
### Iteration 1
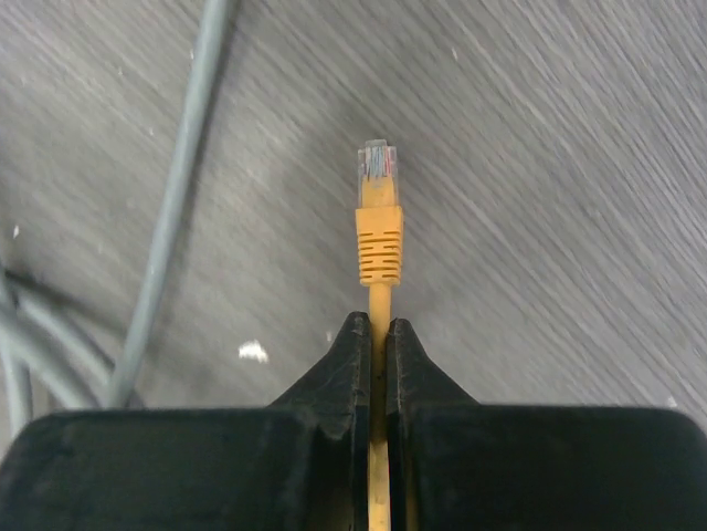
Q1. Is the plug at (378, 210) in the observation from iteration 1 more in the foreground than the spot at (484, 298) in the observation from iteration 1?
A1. yes


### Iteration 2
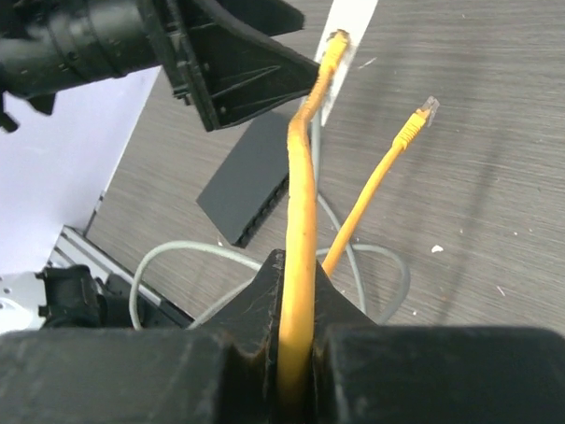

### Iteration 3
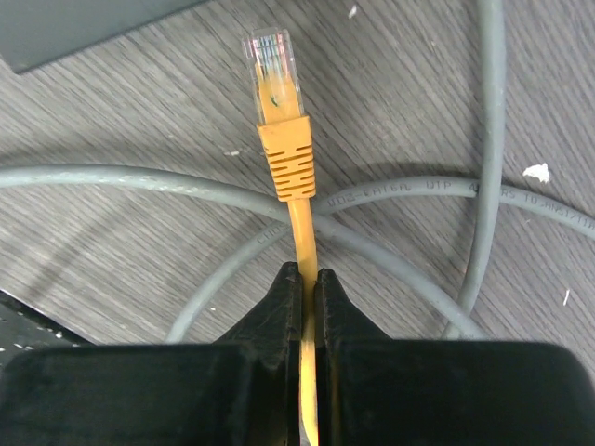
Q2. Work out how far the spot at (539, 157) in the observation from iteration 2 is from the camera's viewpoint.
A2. 34.1 centimeters

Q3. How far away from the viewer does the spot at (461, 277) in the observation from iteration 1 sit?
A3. 16.8 centimeters

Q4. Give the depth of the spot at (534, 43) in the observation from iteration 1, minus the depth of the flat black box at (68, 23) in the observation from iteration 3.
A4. 5.2 centimeters

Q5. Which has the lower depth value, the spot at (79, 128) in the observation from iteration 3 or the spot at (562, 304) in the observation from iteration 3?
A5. the spot at (79, 128) in the observation from iteration 3

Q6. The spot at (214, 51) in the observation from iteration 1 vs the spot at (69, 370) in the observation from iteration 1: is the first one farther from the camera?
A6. no

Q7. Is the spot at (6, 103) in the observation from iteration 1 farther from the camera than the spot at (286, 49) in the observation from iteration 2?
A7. no

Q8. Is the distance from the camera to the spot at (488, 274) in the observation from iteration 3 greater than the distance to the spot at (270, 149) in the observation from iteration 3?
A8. yes

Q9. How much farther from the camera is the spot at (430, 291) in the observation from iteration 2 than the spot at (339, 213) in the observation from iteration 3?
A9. 22.0 centimeters

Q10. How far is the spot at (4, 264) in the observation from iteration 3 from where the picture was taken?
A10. 16.3 centimeters

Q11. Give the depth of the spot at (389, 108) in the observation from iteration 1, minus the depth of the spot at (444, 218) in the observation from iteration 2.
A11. -22.5 centimeters

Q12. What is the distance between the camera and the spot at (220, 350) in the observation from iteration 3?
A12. 3.4 centimeters

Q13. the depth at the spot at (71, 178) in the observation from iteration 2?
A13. 76.6 centimeters

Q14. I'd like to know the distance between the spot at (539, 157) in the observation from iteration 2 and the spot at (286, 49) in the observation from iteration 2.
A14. 24.8 centimeters

